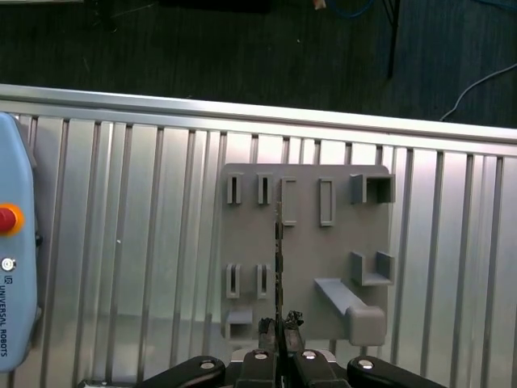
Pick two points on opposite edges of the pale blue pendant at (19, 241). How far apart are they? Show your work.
Real span: about 26.8 cm
Edges: (19, 128), (19, 365)
Span in the image = 365 - 128 = 237 px
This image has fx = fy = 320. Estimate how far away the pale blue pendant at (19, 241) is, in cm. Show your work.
Depth = focal length * real span / span in the image = 320 * 26.8 / 237 = 36.2 cm
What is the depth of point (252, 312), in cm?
38.1
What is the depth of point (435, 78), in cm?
124.4
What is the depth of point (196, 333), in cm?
39.7
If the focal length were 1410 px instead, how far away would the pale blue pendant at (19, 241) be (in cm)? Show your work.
Depth = focal length * real span / span in the image = 1410 * 26.8 / 237 = 159.4 cm
